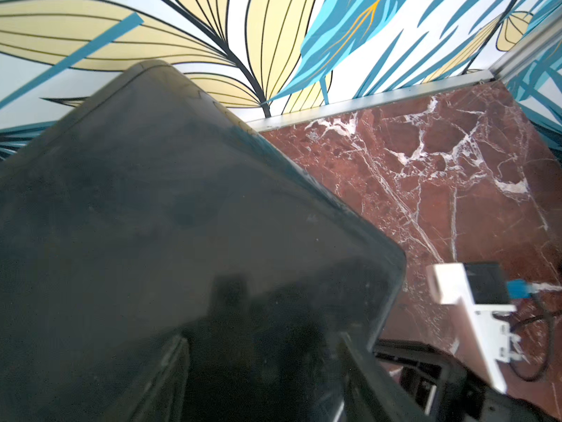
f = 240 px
**The spot at pixel 214,132 and the spot at pixel 234,321: which one is nearer to the camera?**
the spot at pixel 234,321

**The spot at pixel 304,405 and the spot at pixel 350,229: which one is nearer to the camera?**
the spot at pixel 304,405

**The spot at pixel 116,390 and the spot at pixel 366,256: which one is nearer to the camera?**
the spot at pixel 116,390

**Estimate how far the spot at pixel 304,405 lies from the spot at pixel 350,229 in the physical scene. Give it in metres.**
0.079 m

**How much distance separates the camera from the spot at pixel 411,268? Give it in metres.**
0.344 m

**How much is the distance from the spot at pixel 214,132 to the spot at pixel 411,268? Give it in metres.**
0.323 m

**How distant is the spot at pixel 366,256 from the spot at pixel 234,321? Give it in metres.**
0.074 m

